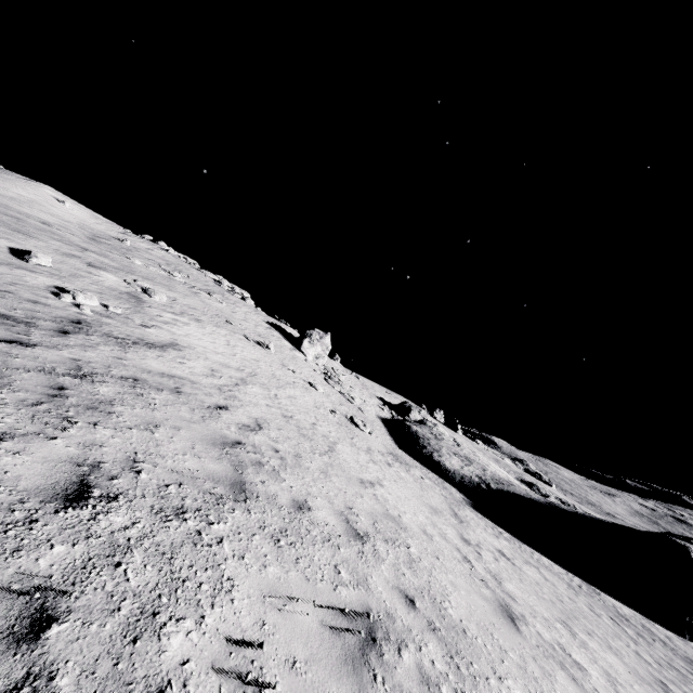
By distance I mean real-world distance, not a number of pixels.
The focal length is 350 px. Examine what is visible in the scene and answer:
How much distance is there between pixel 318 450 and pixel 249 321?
70.6 ft

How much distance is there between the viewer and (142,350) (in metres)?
10.3

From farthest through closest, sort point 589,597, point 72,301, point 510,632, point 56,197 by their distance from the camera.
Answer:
point 56,197, point 589,597, point 72,301, point 510,632

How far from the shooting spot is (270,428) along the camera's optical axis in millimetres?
9430

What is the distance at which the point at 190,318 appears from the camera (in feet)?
61.2

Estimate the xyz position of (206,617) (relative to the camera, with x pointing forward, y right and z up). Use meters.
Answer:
(2.69, -1.09, -2.11)

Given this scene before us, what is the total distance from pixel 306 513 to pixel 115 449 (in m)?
2.90

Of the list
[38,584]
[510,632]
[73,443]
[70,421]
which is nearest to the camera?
[38,584]

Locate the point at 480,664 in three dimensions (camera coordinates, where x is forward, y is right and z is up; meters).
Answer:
(4.10, 1.58, -3.76)

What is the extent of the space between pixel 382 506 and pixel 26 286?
38.9 ft

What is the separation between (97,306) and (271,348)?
480 inches

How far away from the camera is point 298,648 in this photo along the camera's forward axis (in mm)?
2891

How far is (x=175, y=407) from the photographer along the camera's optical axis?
6988mm

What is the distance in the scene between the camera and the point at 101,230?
31.2 m

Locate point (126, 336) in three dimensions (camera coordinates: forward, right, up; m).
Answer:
(10.79, -6.86, 0.32)

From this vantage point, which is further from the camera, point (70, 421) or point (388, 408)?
point (388, 408)

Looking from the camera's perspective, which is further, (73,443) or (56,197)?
(56,197)

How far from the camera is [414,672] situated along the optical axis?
3.35 m

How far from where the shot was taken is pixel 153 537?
10.5 ft

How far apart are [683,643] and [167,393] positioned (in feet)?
80.8

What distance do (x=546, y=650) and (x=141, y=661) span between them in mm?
6329

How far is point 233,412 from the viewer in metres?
8.97

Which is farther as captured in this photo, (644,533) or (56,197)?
(56,197)
